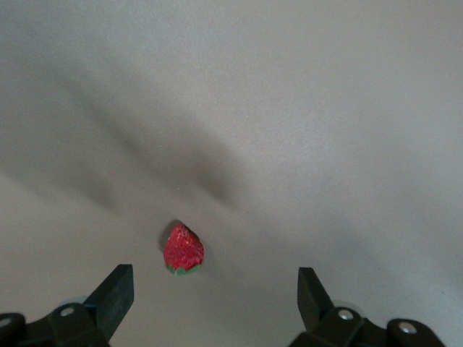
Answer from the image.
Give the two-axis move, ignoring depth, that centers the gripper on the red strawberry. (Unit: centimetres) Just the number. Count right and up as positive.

-2.8, +0.2

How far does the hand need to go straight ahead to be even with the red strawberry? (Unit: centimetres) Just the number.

5.1

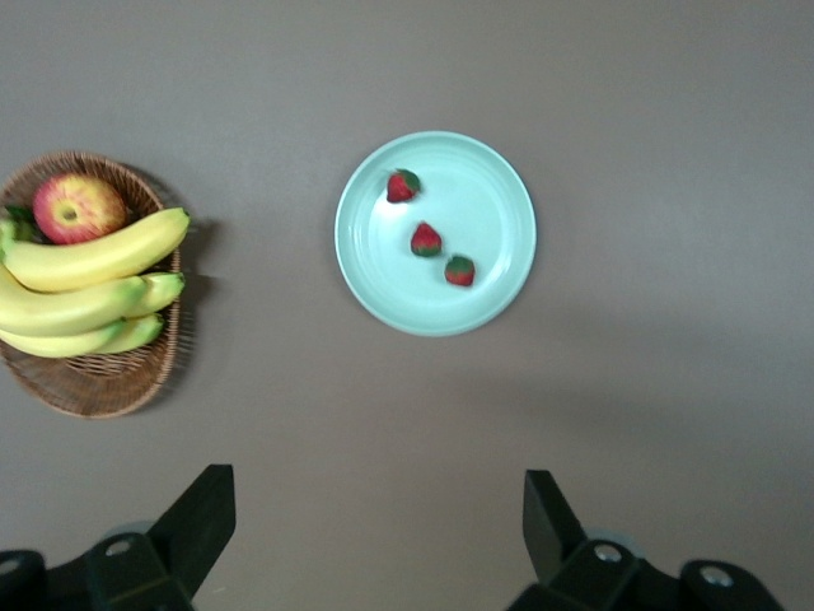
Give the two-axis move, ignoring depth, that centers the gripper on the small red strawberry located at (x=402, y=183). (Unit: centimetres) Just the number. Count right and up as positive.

+0.1, +15.8

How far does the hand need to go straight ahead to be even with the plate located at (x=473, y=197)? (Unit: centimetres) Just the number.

35.2

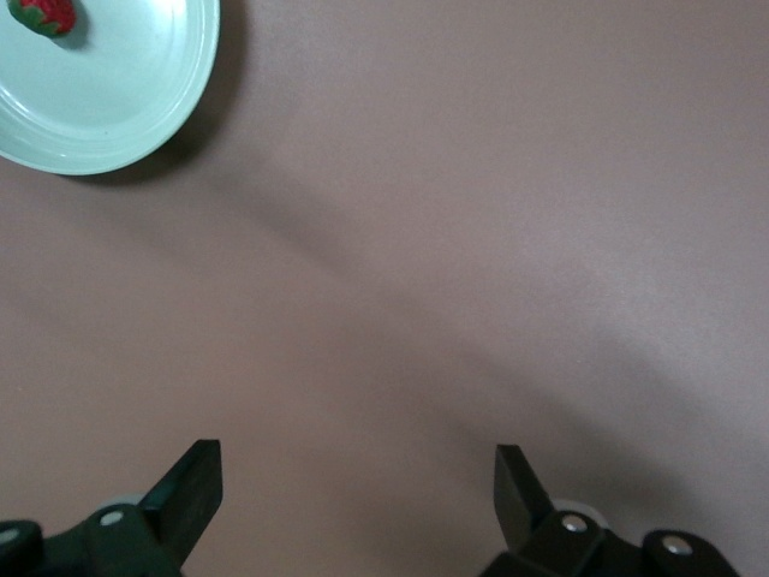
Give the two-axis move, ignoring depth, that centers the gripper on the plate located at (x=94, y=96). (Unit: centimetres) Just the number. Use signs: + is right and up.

-17.8, +17.6

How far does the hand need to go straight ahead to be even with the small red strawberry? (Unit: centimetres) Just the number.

12.8

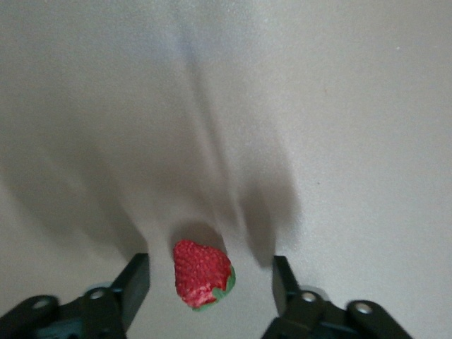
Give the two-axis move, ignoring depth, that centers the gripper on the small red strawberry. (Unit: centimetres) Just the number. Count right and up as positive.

-0.2, +1.8

